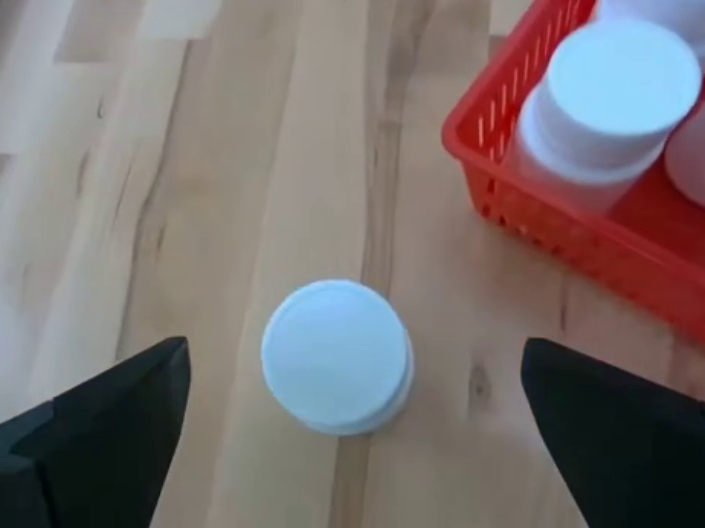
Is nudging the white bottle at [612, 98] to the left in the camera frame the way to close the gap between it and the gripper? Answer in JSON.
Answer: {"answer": "yes"}
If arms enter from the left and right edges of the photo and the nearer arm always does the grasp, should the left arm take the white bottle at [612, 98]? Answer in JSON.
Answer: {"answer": "no"}
